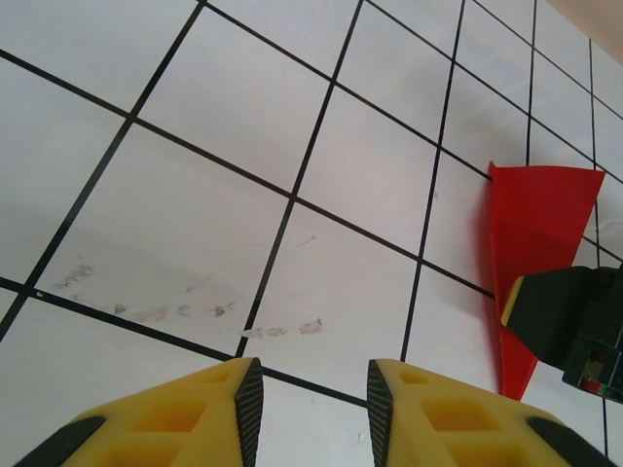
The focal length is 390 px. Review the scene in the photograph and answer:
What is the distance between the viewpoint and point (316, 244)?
0.768ft

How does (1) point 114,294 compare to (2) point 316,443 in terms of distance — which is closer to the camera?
(1) point 114,294

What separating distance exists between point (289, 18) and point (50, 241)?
0.705ft

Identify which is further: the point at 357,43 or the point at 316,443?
the point at 357,43

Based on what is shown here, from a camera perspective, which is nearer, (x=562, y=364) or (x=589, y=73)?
(x=562, y=364)

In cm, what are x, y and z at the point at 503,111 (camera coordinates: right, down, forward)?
(18.2, -11.7, 35.9)

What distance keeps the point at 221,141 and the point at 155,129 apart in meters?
0.036

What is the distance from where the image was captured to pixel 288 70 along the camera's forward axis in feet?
0.858

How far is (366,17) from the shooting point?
31.1cm

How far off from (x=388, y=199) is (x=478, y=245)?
0.280 feet

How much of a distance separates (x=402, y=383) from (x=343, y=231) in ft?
0.566

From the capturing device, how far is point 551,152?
1.232 ft

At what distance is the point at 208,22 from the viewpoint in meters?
0.244

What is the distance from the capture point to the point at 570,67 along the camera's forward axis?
0.441 meters

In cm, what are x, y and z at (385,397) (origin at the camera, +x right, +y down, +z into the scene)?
(1.5, 3.3, 7.7)

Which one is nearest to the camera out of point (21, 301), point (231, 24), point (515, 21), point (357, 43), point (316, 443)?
point (21, 301)

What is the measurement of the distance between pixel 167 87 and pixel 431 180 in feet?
0.635

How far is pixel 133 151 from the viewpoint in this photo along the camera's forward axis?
0.663 ft

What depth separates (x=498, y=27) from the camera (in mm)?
397

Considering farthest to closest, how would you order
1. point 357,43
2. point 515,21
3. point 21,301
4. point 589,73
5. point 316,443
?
1. point 589,73
2. point 515,21
3. point 357,43
4. point 316,443
5. point 21,301

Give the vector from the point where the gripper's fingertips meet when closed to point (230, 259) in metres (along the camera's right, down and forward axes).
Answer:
(-0.044, -0.021, 0.115)

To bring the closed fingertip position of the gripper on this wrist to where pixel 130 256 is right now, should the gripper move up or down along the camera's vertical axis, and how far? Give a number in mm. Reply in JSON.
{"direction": "up", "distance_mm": 24}

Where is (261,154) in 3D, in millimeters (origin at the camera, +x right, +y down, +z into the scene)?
(-29, -50, 235)

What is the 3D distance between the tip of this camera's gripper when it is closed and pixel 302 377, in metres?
0.122

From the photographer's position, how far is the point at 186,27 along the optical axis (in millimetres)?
236

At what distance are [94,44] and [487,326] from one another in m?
0.307

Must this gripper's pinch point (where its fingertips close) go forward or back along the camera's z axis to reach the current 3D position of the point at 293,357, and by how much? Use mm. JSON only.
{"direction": "forward", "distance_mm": 115}
